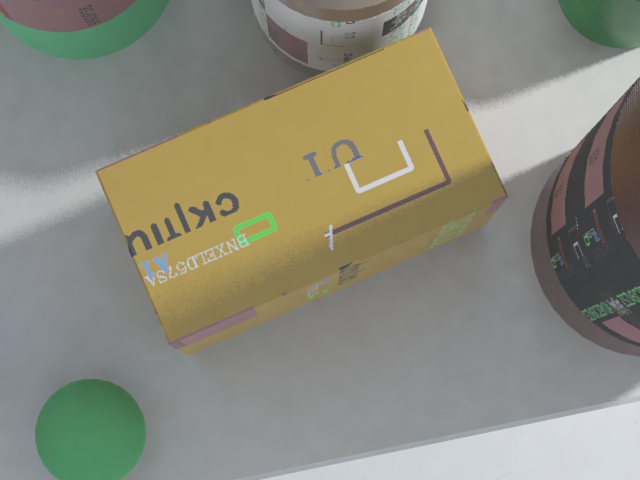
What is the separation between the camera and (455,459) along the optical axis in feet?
4.405

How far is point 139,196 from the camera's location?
48.4 centimetres

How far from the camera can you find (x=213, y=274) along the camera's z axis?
1.578 ft

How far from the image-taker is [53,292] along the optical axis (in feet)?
1.821

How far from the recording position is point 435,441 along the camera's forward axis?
1.802 ft

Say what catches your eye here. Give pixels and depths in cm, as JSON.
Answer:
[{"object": "ball", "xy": [90, 431], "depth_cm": 50.9}]

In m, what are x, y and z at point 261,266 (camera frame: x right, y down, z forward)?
(-0.019, 0.009, 0.481)

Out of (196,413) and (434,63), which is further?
(196,413)

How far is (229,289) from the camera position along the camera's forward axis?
1.576 ft

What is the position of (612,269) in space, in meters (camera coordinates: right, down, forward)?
(0.087, 0.009, 0.435)

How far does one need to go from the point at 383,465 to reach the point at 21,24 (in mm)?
880

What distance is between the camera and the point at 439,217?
483 millimetres

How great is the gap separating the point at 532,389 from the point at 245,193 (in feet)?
0.470

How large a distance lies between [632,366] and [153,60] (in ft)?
0.715

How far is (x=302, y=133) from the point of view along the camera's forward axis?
487mm

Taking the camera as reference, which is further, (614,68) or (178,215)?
(614,68)

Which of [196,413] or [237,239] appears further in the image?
[196,413]

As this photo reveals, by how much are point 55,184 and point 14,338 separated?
2.39 inches
